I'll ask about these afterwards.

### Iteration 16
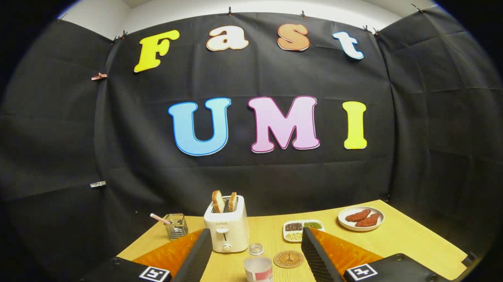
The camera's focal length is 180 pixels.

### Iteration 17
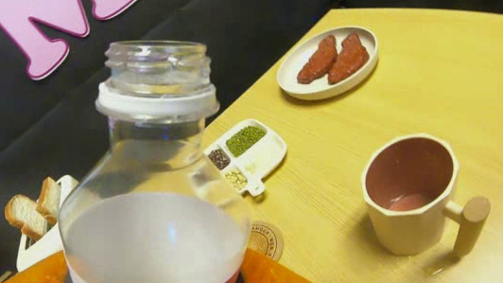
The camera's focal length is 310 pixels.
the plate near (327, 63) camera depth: 57.6cm
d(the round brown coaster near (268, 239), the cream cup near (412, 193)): 18.0cm
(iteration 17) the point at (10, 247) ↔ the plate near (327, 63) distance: 86.2cm
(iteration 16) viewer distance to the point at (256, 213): 84.1cm
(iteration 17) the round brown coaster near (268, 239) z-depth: 36.4cm
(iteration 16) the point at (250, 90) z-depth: 86.6cm
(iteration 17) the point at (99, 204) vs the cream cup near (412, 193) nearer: The point at (99, 204)
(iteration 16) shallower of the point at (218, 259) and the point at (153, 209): The point at (218, 259)
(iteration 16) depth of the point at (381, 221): 50.0cm
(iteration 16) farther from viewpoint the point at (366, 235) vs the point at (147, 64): The point at (147, 64)
